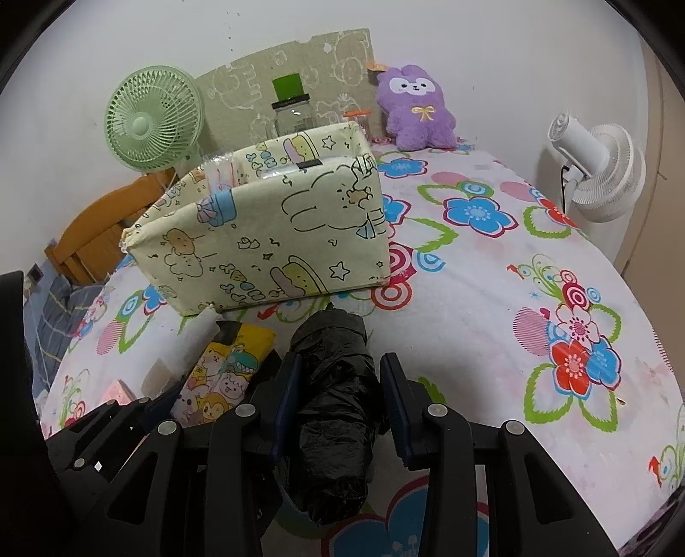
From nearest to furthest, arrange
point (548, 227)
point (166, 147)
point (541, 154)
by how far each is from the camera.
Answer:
point (548, 227) < point (166, 147) < point (541, 154)

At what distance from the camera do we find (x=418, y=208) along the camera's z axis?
0.26 m

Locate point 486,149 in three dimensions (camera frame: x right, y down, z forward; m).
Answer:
(0.371, -0.367, 0.522)

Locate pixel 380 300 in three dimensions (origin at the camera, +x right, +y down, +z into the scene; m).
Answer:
(0.028, 0.005, 0.183)

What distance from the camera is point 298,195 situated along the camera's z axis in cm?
13.4

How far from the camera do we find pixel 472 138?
507 mm

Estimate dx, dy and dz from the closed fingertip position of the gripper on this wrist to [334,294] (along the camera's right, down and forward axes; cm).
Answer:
(-0.6, -3.6, 6.8)

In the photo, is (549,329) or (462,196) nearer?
(549,329)

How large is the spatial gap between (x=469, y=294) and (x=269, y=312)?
148 mm

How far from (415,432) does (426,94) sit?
52.4cm

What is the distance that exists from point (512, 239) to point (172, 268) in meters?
0.28

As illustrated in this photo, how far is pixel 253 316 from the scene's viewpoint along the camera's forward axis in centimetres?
19.7

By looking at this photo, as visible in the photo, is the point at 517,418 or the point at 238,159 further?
the point at 238,159

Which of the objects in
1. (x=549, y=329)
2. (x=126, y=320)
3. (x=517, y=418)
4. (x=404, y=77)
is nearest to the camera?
(x=517, y=418)

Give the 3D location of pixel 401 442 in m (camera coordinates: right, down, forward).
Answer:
(0.018, 0.045, 0.069)

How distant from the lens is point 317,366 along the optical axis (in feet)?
0.35

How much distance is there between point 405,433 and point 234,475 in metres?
0.05

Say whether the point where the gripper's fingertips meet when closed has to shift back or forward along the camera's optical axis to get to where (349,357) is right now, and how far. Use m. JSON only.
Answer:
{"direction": "back", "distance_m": 0.020}

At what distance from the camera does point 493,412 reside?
4.38 inches

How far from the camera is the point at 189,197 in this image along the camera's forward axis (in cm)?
23.2

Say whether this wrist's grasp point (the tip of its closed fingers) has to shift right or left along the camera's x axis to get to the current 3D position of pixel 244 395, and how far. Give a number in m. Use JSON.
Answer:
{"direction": "left", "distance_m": 0.053}

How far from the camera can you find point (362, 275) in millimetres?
179

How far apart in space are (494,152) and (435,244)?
54.9 centimetres

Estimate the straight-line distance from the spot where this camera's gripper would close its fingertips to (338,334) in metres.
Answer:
0.02

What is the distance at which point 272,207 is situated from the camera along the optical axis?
139 millimetres

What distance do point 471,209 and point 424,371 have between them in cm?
19.2
